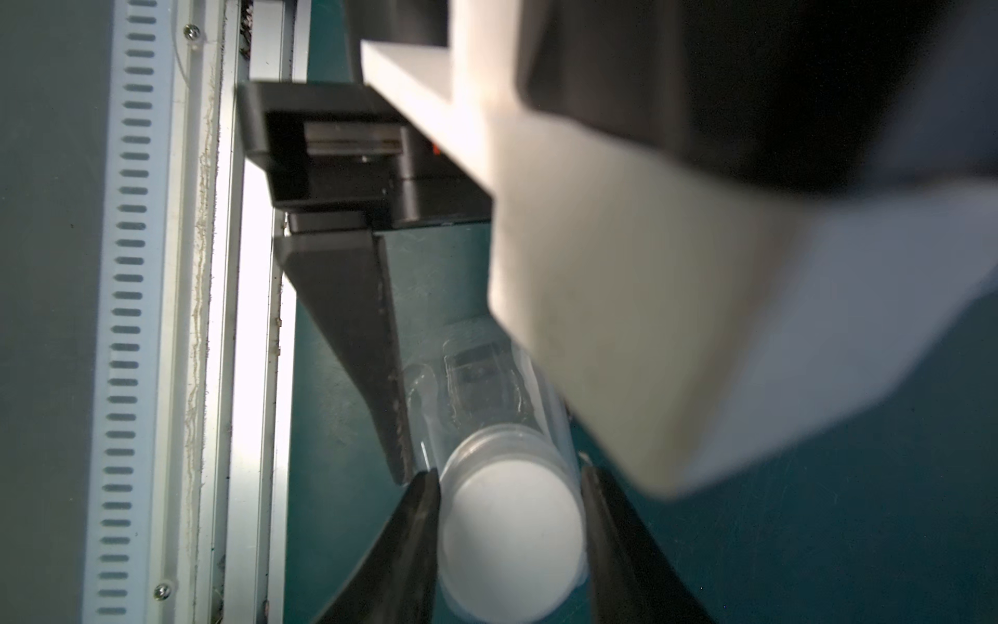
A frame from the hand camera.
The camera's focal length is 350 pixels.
How far is the metal rail at (253, 324) in front of your fingers, counting only the direction they point? Roughly is fine.
Roughly 0.15 m.
From the wrist camera, does the metal rail at (253, 324) show up left or right of the gripper?
Hmm, left.
The cap at (513, 540): nearer than 0.03 m to the end effector's fingertips? Answer yes or no.
yes
